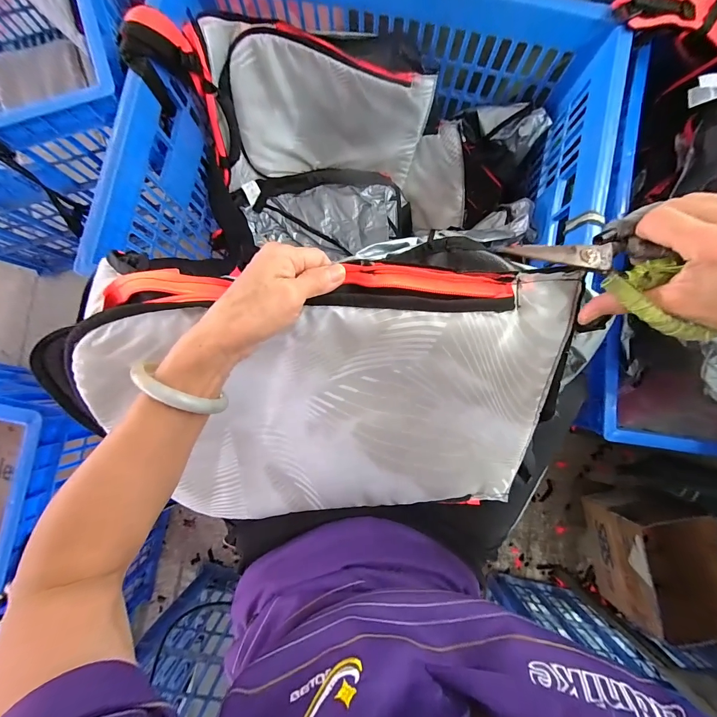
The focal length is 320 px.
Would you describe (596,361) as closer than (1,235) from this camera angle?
Yes

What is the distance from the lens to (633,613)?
2.310ft

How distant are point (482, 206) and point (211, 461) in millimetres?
830

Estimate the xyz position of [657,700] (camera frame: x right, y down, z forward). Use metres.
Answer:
(0.164, 0.187, 0.177)

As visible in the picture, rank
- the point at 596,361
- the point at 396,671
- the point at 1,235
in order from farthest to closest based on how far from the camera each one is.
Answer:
the point at 1,235 → the point at 596,361 → the point at 396,671

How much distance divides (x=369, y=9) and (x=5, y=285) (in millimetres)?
1225

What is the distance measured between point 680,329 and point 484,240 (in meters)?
0.496

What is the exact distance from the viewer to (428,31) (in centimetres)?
61.5

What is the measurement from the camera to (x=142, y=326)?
0.275 m

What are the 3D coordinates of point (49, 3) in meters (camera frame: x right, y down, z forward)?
(-0.666, -0.766, 0.697)

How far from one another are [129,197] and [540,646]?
77.7cm

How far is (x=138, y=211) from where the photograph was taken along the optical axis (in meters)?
0.585

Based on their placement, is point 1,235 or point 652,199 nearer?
point 652,199

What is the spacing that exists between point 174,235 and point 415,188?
0.617 meters

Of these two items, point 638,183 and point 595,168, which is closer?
point 595,168

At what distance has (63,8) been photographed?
2.218ft

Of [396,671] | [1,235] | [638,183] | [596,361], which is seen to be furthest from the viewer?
[1,235]

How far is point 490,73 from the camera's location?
0.672 metres

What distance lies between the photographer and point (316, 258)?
0.842 feet

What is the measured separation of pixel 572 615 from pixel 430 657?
97.4cm

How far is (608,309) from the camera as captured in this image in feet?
0.786

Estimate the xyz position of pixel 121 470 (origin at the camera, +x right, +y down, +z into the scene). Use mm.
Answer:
(-162, 77, 221)

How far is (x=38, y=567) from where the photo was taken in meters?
0.202
